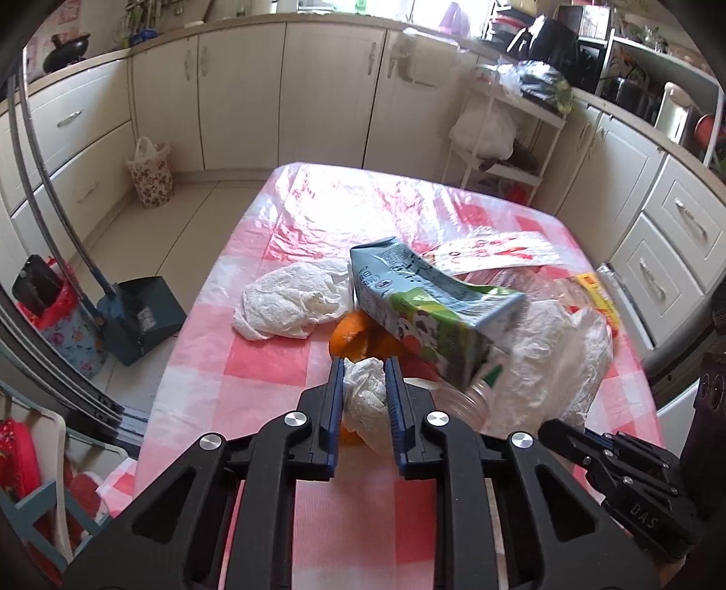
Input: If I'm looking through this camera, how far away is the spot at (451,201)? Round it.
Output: 36 centimeters
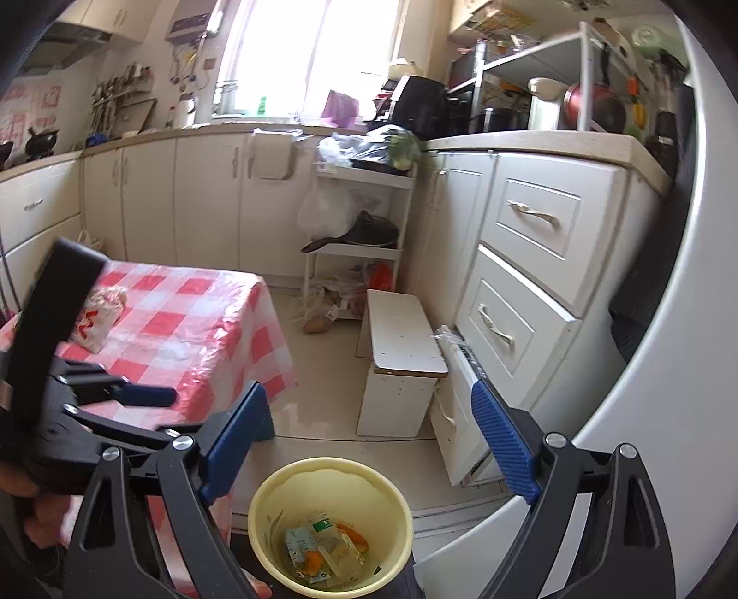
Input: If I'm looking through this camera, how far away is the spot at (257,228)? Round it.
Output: 114 centimeters
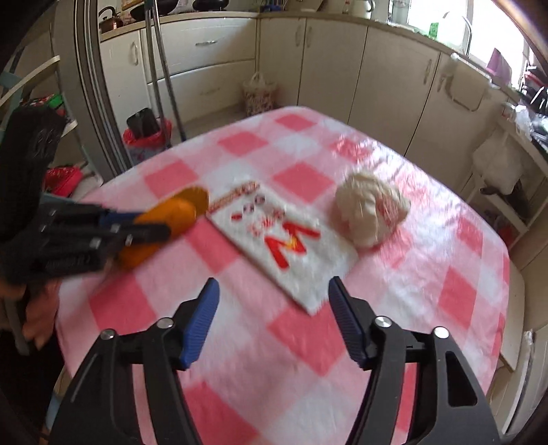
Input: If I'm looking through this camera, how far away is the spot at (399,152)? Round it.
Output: 90 centimeters
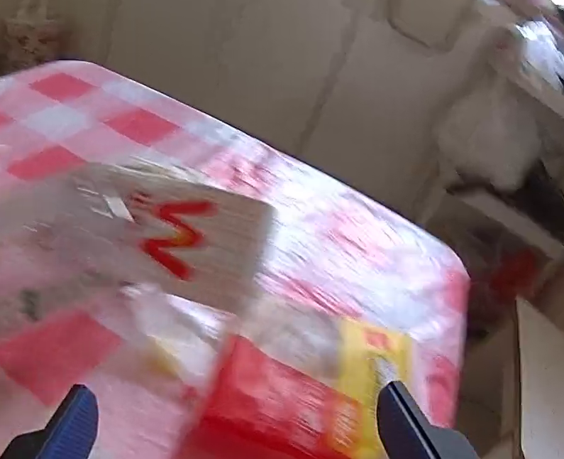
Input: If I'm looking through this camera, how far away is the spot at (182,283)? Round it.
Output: 22 centimeters
